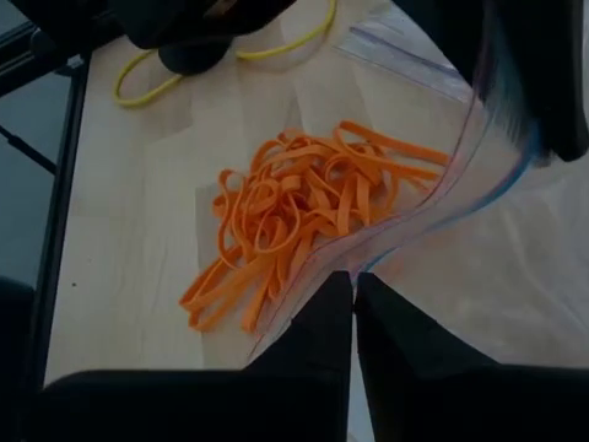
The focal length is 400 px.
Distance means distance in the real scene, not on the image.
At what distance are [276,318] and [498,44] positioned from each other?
0.172 m

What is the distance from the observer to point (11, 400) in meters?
0.251

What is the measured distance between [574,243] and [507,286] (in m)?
0.037

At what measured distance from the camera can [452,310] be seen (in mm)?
187

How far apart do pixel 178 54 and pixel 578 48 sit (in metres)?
0.303

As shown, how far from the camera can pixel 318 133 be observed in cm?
26.3

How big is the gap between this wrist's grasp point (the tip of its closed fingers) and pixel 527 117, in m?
0.060

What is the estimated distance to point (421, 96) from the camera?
24.6 cm

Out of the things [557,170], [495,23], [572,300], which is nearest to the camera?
[495,23]

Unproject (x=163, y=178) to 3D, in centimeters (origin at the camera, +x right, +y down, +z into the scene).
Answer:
(-9.6, -3.1, 29.9)

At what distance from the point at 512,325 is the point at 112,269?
247mm

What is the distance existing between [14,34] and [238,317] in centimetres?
43.8

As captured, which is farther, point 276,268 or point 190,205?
point 190,205

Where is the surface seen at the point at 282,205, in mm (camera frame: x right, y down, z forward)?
(-6, -9, 229)

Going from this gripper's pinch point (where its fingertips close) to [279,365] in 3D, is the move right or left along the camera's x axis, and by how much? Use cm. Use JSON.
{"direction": "left", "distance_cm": 1.7}

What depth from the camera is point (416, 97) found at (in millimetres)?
247

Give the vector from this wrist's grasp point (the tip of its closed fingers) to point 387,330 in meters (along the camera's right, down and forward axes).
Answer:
(0.002, 0.000, -0.040)

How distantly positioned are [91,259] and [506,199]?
272 mm

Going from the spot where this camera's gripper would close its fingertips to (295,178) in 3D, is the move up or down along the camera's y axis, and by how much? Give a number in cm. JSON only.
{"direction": "up", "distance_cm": 4.2}

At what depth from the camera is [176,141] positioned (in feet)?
1.024

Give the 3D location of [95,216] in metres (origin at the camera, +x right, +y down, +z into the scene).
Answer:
(-0.152, -0.003, 0.308)

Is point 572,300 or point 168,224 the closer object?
point 572,300

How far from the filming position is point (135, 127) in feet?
1.113

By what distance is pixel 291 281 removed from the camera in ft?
0.721

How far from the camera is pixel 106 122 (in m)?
0.358

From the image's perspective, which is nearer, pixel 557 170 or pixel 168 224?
pixel 557 170

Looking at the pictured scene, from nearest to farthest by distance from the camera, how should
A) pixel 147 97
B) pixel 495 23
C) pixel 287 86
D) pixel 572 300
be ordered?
1. pixel 495 23
2. pixel 572 300
3. pixel 287 86
4. pixel 147 97
